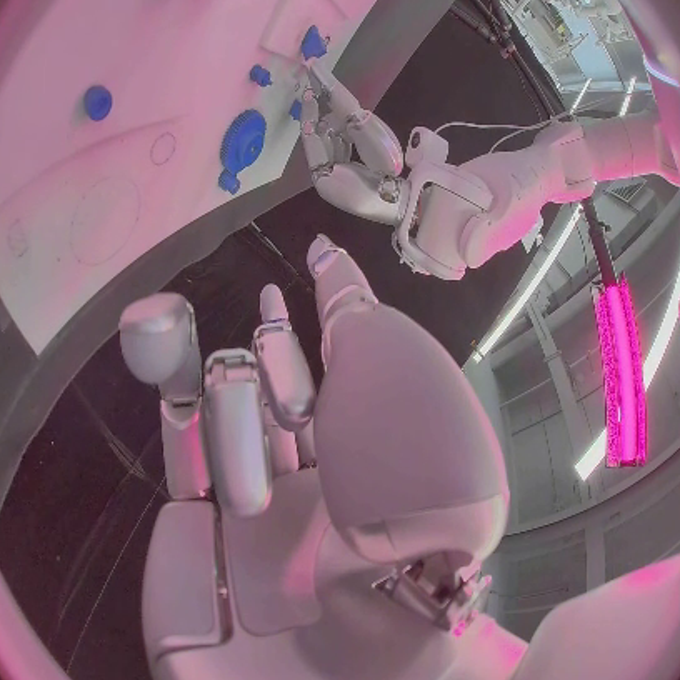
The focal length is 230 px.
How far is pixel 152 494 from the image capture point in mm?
459

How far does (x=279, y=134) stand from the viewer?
0.26 m

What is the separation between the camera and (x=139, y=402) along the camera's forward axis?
0.50m

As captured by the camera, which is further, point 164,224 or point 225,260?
point 225,260

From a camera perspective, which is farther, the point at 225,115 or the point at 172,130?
the point at 225,115

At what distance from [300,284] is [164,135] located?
97.2cm

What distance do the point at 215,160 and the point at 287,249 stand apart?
2.950 ft

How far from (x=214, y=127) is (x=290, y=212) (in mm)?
924

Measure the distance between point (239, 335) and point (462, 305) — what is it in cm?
105.6

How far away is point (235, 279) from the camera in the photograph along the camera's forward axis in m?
0.85

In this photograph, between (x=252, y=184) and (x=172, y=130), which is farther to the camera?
(x=252, y=184)

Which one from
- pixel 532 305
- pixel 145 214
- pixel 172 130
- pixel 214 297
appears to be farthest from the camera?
pixel 532 305

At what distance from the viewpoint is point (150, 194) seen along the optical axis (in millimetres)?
133

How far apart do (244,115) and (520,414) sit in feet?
10.31

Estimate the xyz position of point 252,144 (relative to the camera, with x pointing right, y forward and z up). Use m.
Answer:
(-0.094, 0.196, 0.170)

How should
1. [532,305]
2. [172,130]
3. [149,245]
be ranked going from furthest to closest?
1. [532,305]
2. [149,245]
3. [172,130]

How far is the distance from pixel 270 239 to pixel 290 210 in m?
0.15

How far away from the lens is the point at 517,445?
2094mm

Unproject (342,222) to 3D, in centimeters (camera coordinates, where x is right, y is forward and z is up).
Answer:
(1.3, 100.1, 44.4)

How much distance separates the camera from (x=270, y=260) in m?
1.02

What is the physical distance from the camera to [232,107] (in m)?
0.15

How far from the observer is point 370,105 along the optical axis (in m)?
0.50

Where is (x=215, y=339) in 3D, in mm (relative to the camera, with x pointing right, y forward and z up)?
(-447, 736, 1)
